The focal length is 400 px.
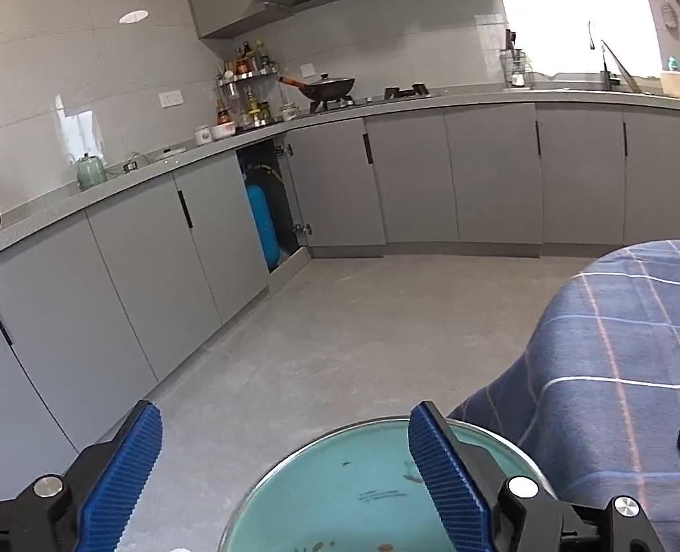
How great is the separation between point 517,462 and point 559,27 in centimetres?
237.7

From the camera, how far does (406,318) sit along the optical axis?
5.072ft

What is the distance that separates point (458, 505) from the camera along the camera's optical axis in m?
0.077

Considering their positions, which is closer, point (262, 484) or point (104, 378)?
point (262, 484)

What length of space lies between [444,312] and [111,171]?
155.9cm

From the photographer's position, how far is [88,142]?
1497 mm

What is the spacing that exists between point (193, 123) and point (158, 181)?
1061mm

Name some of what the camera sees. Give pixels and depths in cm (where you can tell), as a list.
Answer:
- blue plaid cloth (673, 332)
- teal bin (284, 501): 26.8 cm

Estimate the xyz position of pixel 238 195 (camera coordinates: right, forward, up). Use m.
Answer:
(-0.427, 1.650, 0.349)

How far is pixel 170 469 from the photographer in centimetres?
97.7

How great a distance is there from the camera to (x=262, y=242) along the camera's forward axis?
1.971 m

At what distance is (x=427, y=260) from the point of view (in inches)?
78.01

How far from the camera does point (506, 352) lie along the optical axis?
123.8 cm

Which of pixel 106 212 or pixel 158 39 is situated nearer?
pixel 106 212

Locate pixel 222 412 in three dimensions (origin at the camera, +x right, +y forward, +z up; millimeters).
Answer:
(-372, 1197, -439)

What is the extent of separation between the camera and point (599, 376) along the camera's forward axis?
264 mm

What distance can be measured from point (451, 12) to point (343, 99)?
856mm

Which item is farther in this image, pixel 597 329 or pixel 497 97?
pixel 497 97
